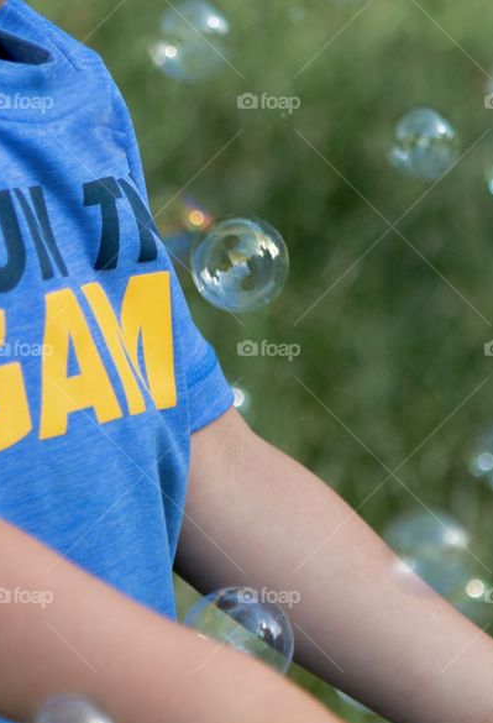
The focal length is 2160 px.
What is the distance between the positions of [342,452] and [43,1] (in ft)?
4.42

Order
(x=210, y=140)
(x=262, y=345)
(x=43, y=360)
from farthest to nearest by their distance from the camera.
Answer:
(x=210, y=140) > (x=262, y=345) > (x=43, y=360)

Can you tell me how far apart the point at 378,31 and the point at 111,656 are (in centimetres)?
281

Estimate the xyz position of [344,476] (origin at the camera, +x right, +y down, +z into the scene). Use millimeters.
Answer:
(117, 138, 2609)

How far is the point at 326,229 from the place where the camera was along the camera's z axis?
3.10 meters

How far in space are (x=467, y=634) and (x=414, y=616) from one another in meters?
0.04

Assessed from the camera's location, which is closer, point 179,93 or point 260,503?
point 260,503

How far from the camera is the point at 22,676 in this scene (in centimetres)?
98

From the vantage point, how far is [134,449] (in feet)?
4.23

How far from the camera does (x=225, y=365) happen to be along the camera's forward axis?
9.01 ft

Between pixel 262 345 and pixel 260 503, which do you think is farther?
pixel 262 345

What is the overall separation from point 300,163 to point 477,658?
1885 mm

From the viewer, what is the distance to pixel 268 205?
3120 mm

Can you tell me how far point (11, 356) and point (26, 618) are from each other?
0.25 metres

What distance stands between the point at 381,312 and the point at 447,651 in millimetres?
1566

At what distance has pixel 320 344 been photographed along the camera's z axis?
9.36 feet

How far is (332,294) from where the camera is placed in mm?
2975

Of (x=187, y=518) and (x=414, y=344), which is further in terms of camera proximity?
(x=414, y=344)

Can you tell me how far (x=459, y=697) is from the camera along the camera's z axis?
1391mm

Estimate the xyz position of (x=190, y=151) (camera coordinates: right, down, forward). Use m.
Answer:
(-0.08, -0.32, 3.27)

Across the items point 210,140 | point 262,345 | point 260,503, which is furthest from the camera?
point 210,140

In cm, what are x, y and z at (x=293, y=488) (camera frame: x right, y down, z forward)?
(3, 8, 144)

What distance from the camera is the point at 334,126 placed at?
3325 millimetres
